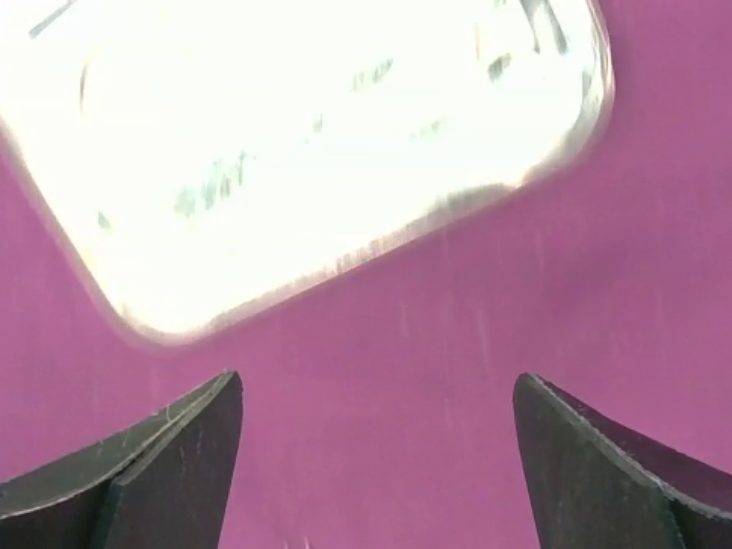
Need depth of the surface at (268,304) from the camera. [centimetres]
28 centimetres
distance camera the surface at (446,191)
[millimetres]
243 millimetres
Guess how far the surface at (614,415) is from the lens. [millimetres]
252 millimetres
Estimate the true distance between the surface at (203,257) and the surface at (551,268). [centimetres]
15 centimetres
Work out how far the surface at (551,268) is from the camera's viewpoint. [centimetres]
24 centimetres
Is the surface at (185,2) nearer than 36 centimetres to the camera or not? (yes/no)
Yes
